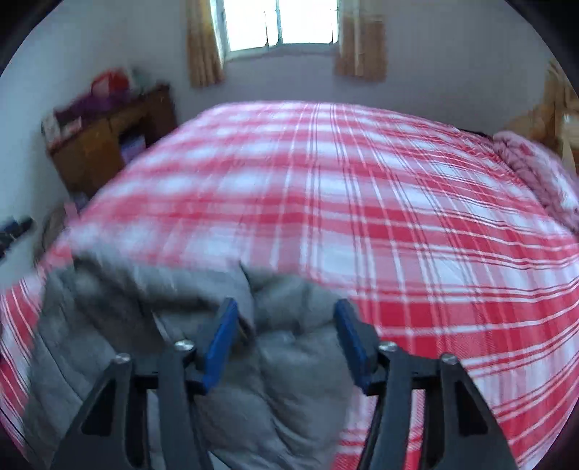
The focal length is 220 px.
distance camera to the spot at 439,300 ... 21.1 centimetres
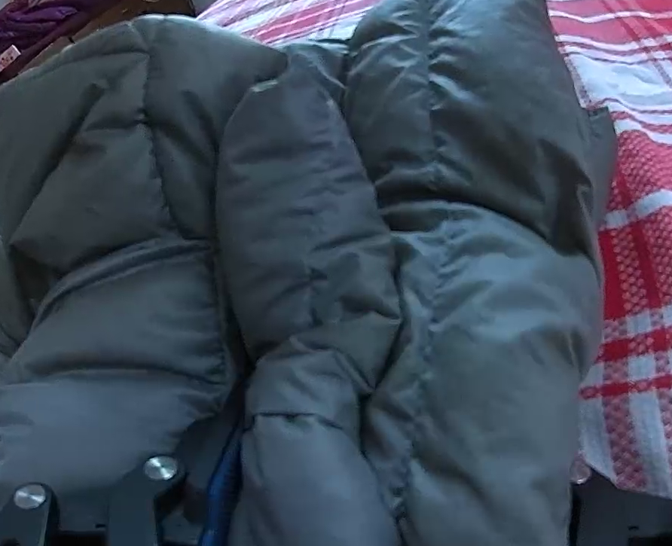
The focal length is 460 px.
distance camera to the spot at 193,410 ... 10.4 centimetres
